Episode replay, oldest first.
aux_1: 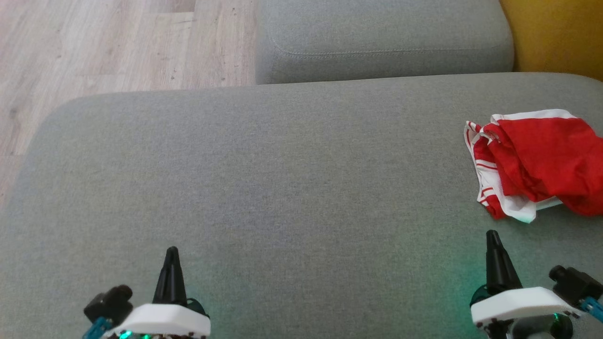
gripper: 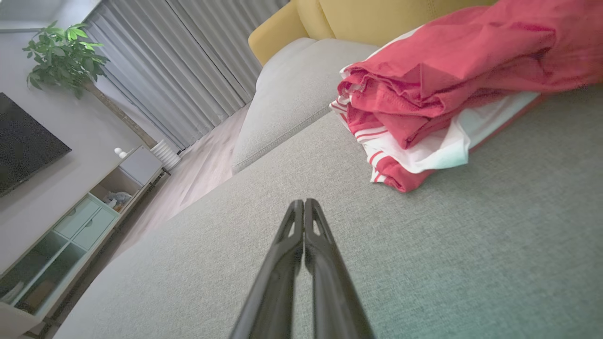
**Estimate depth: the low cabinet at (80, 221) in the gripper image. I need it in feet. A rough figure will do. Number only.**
6

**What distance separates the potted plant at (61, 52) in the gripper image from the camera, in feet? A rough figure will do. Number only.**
7

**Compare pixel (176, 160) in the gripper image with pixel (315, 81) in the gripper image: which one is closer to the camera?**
pixel (315, 81) in the gripper image

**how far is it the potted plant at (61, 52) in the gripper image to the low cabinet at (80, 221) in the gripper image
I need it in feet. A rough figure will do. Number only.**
6

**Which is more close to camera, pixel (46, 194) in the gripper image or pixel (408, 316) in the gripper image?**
pixel (408, 316) in the gripper image

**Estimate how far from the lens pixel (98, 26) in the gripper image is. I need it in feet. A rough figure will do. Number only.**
9

